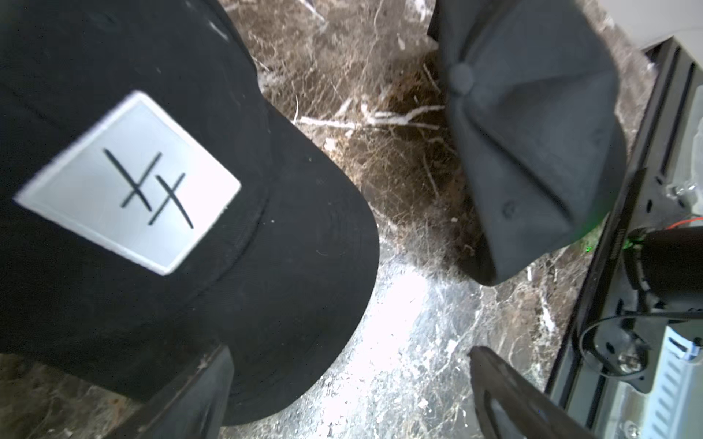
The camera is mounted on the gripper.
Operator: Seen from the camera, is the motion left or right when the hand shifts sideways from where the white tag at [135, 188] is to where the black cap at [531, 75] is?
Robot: right
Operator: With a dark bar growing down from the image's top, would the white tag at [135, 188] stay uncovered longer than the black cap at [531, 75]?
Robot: yes
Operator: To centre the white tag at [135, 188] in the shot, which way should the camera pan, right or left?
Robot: left
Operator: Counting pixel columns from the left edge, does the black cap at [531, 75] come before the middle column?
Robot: no
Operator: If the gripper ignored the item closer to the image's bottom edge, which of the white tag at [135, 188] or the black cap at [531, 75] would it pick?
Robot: the black cap
